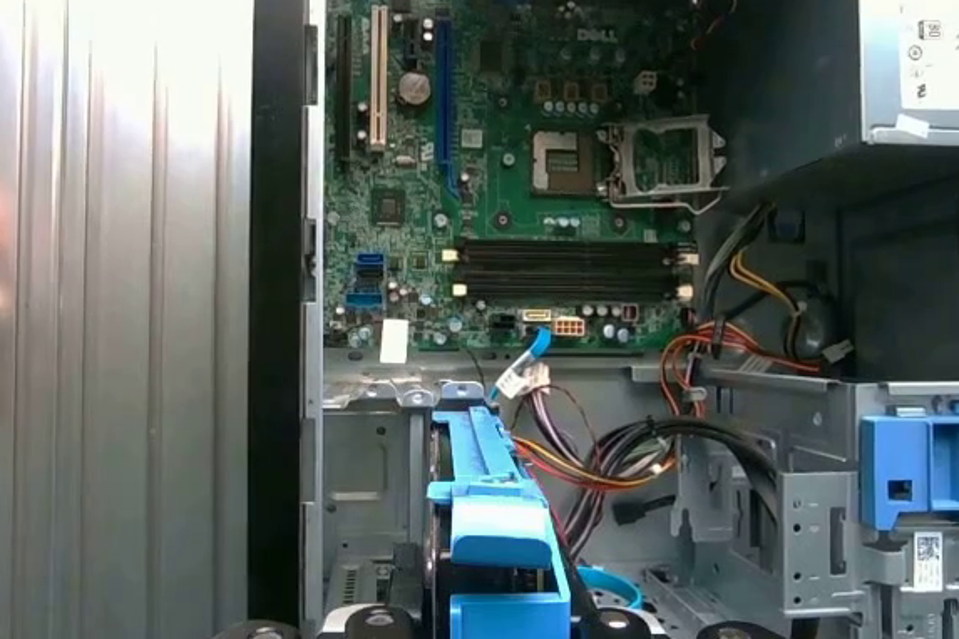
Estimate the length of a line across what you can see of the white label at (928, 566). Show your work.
Actual span ≈ 2.5 cm
Endpoints: (928, 532), (928, 591)
Apparent span = 591 − 532 = 59 px
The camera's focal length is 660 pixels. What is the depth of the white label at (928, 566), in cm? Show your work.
Depth = focal length × actual span / apparent span = 660 × 2.5 / 59 = 28.0 cm
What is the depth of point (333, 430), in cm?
41.7
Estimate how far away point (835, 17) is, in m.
0.304
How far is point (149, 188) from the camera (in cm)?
41.5
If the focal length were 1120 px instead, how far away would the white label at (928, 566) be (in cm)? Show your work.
Depth = focal length × actual span / apparent span = 1120 × 2.5 / 59 = 47.5 cm
